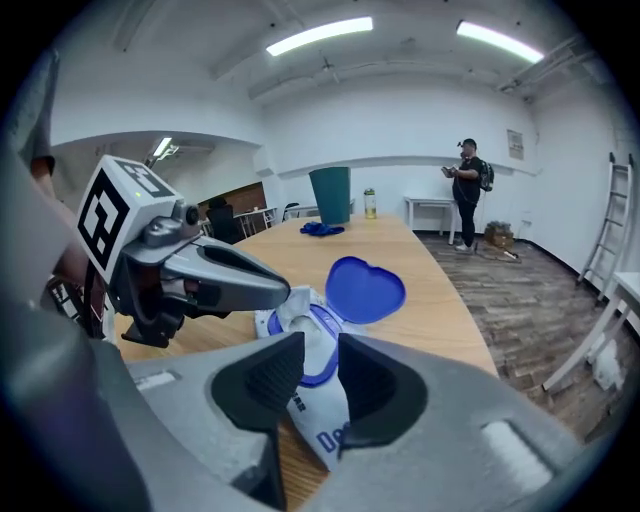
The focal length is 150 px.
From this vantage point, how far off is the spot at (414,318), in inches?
~7.2 inches.
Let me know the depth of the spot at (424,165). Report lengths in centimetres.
~211.9 centimetres.
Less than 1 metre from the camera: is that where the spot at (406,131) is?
No.
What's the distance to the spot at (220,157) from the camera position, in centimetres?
~309.5 centimetres.
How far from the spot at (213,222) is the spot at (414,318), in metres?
~3.080 metres.
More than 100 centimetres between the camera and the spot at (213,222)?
Yes.
